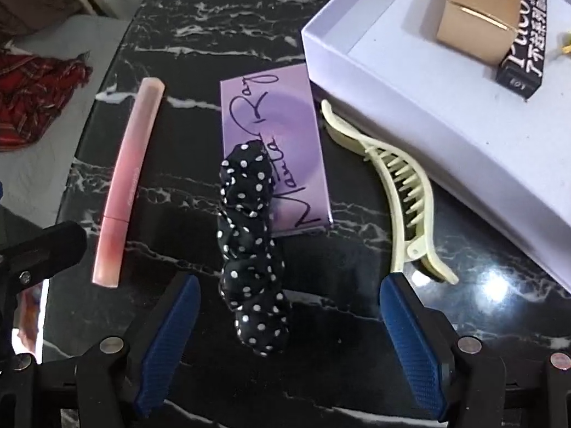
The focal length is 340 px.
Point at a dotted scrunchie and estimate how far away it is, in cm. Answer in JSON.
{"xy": [252, 268], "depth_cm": 14.3}
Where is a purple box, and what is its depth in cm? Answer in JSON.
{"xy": [268, 105], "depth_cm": 17.4}
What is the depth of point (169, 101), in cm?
20.5
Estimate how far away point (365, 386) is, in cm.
14.9
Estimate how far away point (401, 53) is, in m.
0.186
